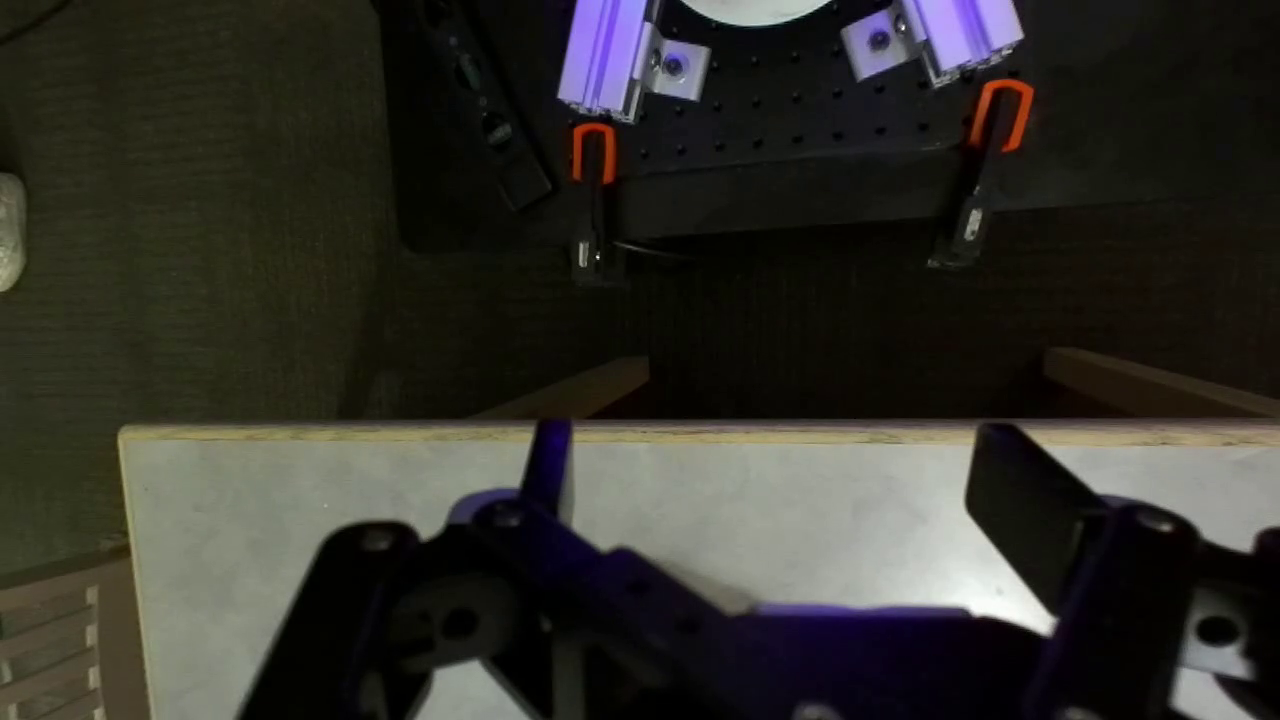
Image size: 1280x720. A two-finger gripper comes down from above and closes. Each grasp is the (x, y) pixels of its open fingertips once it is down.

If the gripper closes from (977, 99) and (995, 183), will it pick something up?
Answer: No

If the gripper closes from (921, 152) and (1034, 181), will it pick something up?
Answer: Yes

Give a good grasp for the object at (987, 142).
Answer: [[940, 165], [1014, 176]]

